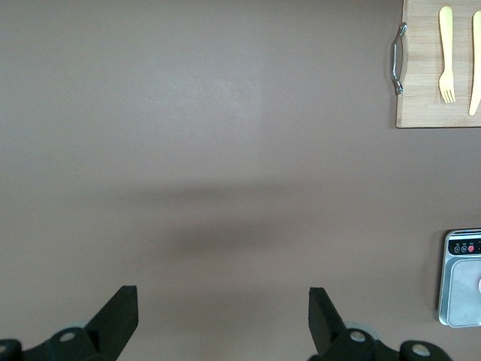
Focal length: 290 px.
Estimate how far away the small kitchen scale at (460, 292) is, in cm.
59.5
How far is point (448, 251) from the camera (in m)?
0.57
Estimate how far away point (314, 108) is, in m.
0.51
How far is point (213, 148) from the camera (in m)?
0.50
